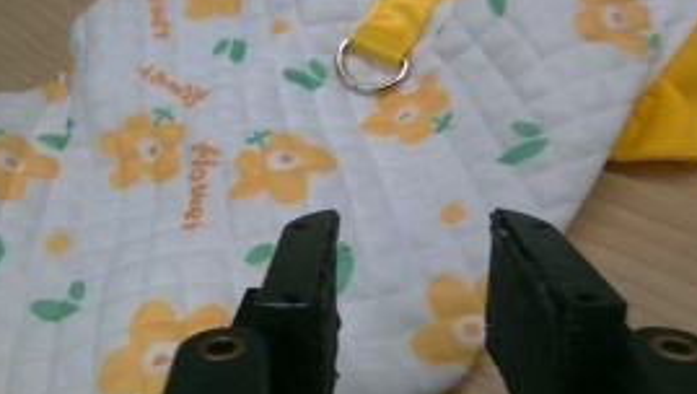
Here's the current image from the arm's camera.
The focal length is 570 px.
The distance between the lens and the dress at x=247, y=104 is 17.9 centimeters.
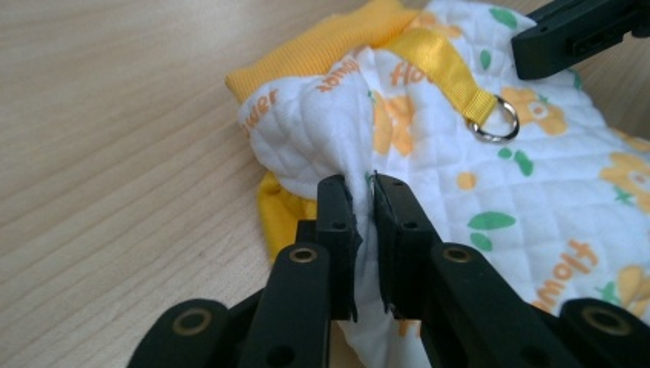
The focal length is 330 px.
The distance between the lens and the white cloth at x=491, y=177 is 10.0 centimeters.
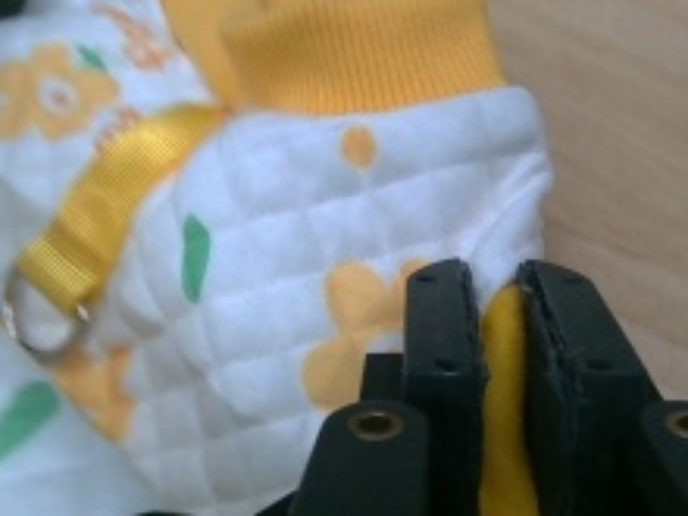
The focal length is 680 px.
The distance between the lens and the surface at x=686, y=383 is 11.3 centimeters.
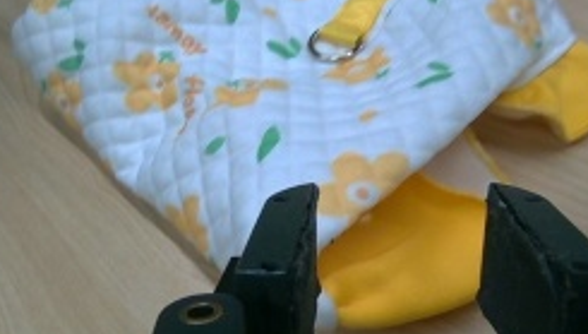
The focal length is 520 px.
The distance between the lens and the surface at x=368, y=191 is 14.8 centimeters.
